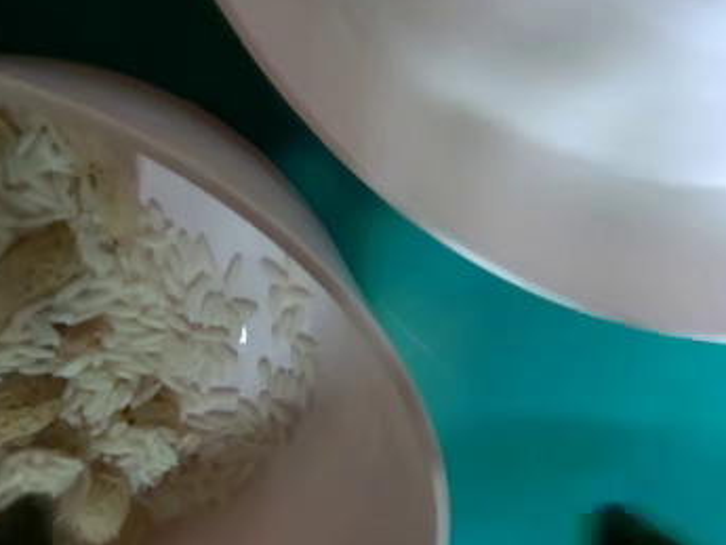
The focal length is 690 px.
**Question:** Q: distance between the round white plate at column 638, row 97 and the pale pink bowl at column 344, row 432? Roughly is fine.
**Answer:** Close to 7 centimetres.

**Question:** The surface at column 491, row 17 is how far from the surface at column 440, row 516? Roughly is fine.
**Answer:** Best guess: 7 centimetres.

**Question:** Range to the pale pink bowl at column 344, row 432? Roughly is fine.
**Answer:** 12 centimetres or so.

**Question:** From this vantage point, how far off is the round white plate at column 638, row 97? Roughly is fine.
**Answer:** The round white plate at column 638, row 97 sits about 10 centimetres away.

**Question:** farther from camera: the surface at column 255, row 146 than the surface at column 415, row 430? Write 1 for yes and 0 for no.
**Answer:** 1

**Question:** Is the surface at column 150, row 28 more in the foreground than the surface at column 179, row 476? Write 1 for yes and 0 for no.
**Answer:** 1

